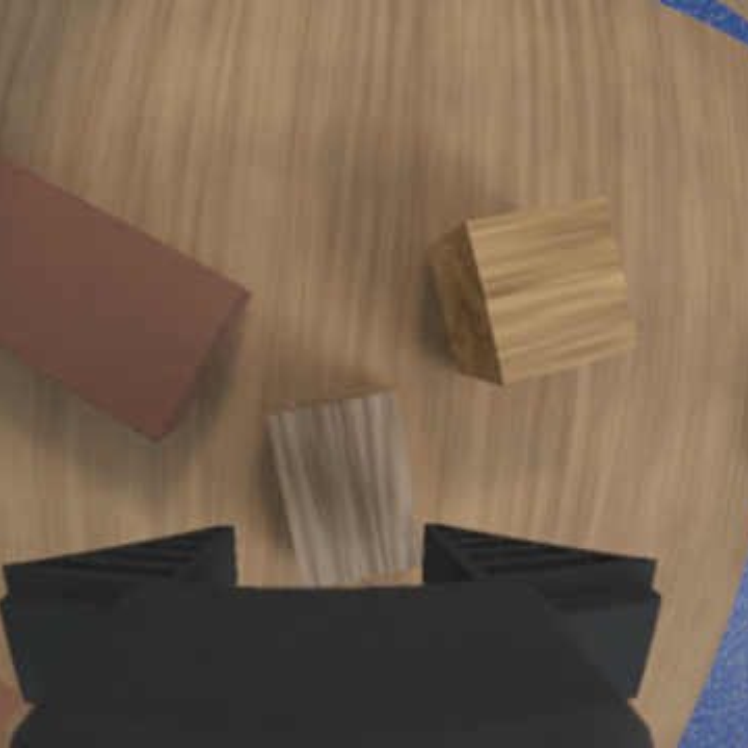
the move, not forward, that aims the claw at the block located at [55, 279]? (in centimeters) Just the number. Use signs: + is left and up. 7.3, 7.3
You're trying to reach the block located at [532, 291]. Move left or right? right
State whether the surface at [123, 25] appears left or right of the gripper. left
